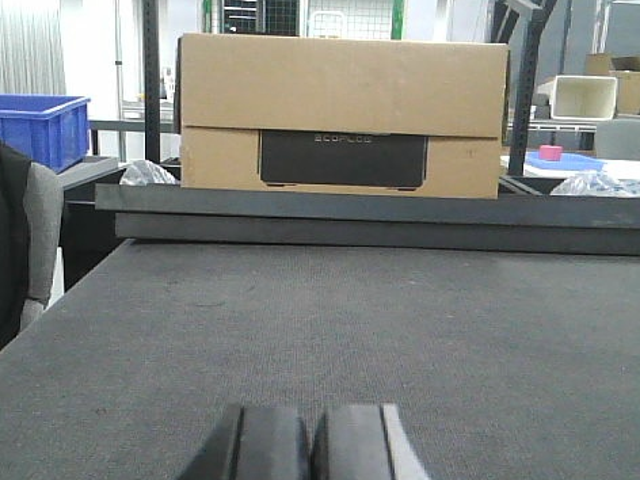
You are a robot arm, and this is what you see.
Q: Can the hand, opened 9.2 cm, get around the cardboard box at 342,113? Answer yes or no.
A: no
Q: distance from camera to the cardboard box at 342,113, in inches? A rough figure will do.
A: Roughly 36 in.
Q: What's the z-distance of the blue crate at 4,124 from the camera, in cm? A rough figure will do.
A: The blue crate at 4,124 sits about 139 cm away.
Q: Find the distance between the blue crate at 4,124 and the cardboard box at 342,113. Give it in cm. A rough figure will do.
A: Straight line: 82 cm.
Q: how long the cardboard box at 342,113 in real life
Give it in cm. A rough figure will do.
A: It comes to about 45 cm.
